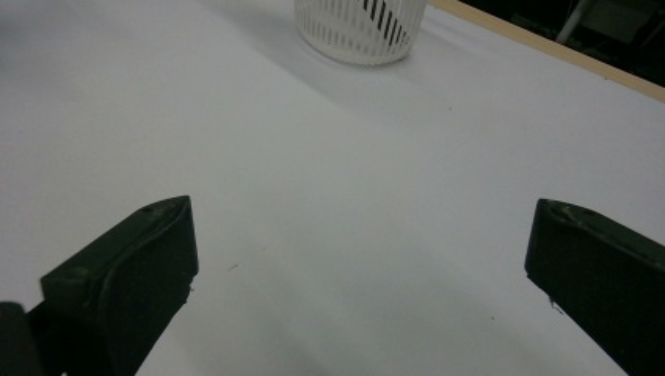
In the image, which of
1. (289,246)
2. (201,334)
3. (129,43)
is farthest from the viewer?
(129,43)

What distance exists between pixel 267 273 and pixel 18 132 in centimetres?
21.0

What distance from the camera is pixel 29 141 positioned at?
0.764ft

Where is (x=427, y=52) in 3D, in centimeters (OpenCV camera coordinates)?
(9.7, -13.8, 34.7)

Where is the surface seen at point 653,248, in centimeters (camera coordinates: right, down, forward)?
(6.5, 1.2, 6.8)

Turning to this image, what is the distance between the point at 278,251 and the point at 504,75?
280 millimetres

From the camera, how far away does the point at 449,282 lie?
19.1cm

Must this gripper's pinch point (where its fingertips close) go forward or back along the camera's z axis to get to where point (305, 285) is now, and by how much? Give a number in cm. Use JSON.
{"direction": "forward", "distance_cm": 7.2}

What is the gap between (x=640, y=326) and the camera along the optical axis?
67 mm

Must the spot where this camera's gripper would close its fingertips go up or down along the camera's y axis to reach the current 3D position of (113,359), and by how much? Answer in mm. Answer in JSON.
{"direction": "down", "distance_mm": 21}

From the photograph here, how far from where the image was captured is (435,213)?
0.22 meters

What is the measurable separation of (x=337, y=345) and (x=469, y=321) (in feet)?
0.23

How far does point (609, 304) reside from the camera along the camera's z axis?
72 mm

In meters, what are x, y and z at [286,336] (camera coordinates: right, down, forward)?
(-0.022, 0.073, 0.167)

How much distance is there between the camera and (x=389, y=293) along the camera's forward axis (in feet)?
0.61

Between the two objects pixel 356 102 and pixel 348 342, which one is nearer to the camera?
pixel 348 342

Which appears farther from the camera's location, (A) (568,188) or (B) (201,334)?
(A) (568,188)

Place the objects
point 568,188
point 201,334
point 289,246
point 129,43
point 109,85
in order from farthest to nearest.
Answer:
point 129,43, point 109,85, point 568,188, point 289,246, point 201,334

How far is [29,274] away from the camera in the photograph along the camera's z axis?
176 millimetres

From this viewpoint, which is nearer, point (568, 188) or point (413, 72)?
point (568, 188)

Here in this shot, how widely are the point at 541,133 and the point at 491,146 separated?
0.171 ft

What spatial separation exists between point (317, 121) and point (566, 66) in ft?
0.90

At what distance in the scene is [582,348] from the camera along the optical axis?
17.4cm

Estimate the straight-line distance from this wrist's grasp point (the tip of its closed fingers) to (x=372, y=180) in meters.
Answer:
0.12

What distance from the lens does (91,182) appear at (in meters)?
0.22

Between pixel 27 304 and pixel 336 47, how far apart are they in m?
0.28

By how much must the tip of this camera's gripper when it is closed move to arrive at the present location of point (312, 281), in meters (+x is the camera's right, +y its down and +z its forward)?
(-0.019, 0.045, 0.074)
